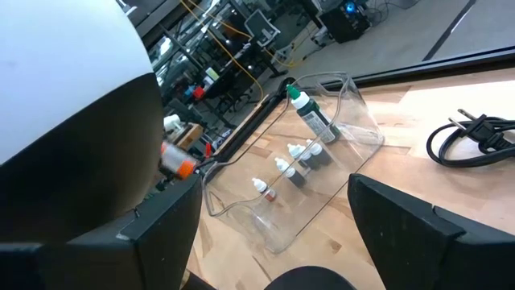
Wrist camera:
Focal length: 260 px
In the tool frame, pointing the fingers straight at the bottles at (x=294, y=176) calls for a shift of 39 millimeters right and 107 millimeters down.
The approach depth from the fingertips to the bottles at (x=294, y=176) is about 213 millimeters.
